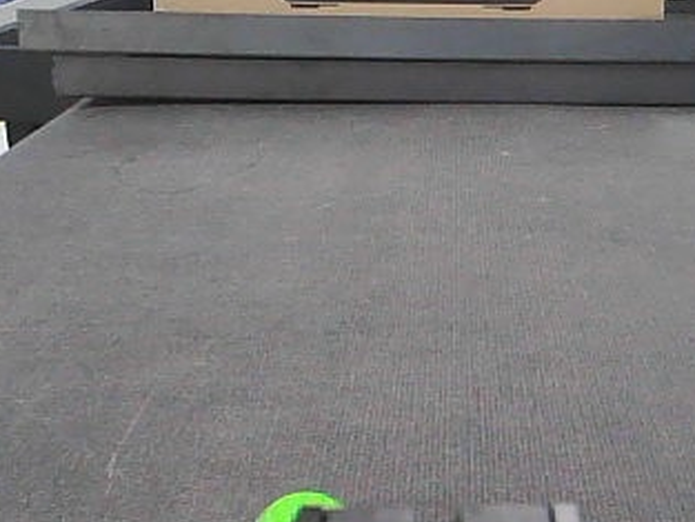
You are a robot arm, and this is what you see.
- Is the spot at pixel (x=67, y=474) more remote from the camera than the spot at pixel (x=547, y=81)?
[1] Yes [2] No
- 2
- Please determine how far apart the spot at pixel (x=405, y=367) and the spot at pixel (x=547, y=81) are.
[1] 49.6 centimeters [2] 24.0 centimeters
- 1
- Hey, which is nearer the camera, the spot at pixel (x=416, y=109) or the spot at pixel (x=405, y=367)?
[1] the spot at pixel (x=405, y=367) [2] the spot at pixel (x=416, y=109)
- 1
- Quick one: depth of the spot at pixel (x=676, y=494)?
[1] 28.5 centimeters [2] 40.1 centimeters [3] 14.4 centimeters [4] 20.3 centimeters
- 2
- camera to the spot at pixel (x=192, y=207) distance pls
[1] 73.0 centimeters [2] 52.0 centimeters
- 1
